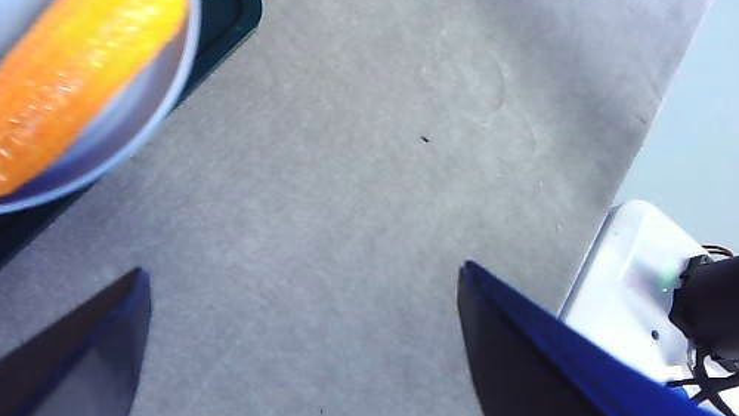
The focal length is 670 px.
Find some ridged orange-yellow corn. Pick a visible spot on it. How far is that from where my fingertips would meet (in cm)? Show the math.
Where the fingertips would meet: at (311, 283), depth ≈ 12.3 cm
Ridged orange-yellow corn: at (120, 11), depth ≈ 29.6 cm
Forward = object depth − fingertip depth = 29.6 − 12.3 = 17.3 cm
Right of the fingertips ≈ -8.3 cm
Down from the fingertips ≈ -7.9 cm
Straight-line distance = √(forward² + right² + down²) = √(17.3² + (-8.3)² + (-7.9)²) = 20.8 cm
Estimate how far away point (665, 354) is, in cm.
42.2
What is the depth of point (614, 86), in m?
0.500
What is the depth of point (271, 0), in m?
0.423
